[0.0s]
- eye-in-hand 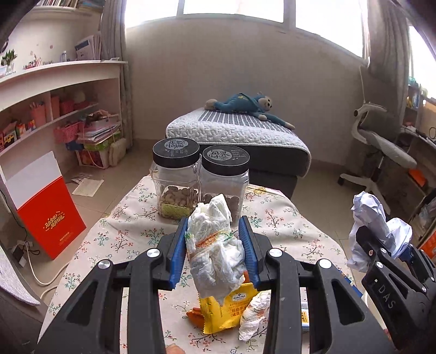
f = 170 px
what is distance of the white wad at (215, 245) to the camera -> I'd say 3.4 inches.
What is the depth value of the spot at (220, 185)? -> The depth is 12.1 inches.
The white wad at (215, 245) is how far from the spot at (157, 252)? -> Estimated: 1.2 inches.
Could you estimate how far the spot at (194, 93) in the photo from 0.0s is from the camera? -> The camera is 41.2 inches from the spot at (194, 93) in the photo from 0.0s.
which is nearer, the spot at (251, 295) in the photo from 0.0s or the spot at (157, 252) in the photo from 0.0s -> The spot at (157, 252) in the photo from 0.0s, it seems.
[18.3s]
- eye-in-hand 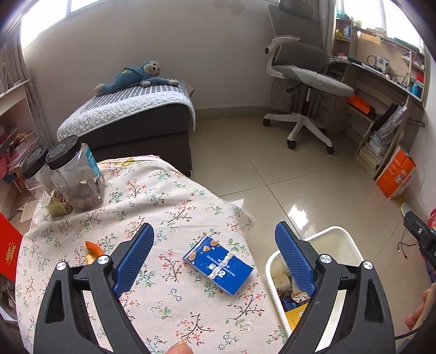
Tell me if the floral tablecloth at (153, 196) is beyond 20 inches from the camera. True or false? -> False.
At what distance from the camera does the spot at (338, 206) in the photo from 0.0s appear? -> Somewhere near 33.1 inches.
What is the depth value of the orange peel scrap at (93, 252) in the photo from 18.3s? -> It's 9.0 inches away.
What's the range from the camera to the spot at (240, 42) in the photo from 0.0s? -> Estimated at 32.1 inches.
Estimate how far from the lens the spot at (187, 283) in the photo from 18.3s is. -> Roughly 8.9 inches.
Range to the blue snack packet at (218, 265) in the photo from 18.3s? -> 9.1 inches, roughly.
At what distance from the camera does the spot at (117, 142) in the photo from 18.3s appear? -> Its depth is about 20.9 inches.
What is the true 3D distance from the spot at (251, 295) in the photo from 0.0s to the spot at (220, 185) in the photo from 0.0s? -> About 7.8 inches.
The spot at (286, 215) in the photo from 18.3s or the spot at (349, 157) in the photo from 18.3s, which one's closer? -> The spot at (286, 215) in the photo from 18.3s.
